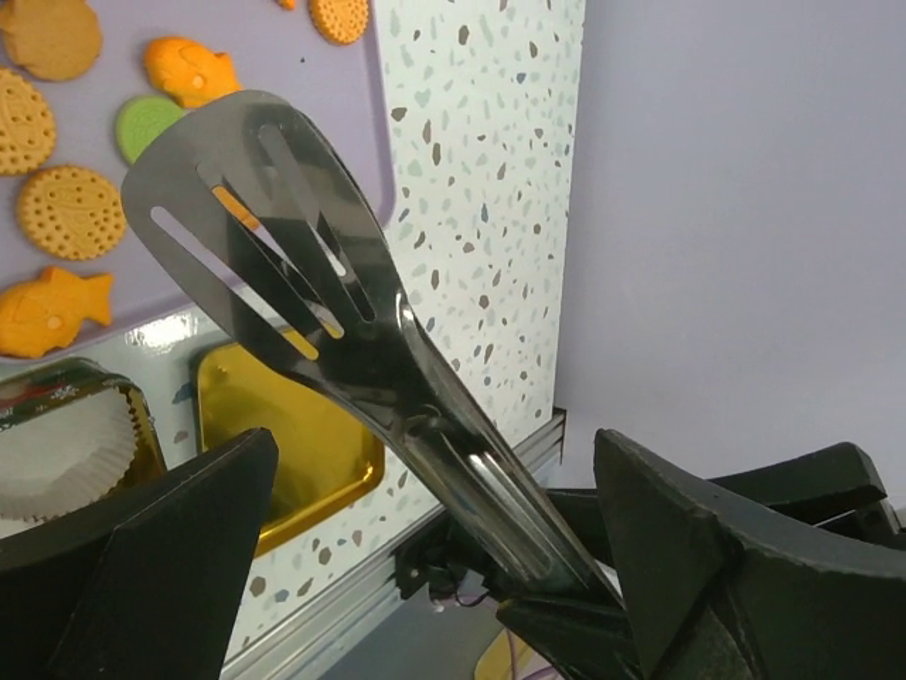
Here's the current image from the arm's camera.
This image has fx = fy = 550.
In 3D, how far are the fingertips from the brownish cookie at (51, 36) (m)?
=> 0.266 metres.
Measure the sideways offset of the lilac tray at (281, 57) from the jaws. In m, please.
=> Left: 0.110 metres.
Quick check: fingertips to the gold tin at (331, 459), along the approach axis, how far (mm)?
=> 168 millimetres.
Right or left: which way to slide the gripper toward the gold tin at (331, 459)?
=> Left.
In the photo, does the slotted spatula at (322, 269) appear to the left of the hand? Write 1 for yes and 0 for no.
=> 1
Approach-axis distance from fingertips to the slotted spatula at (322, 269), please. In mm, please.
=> 16 millimetres.
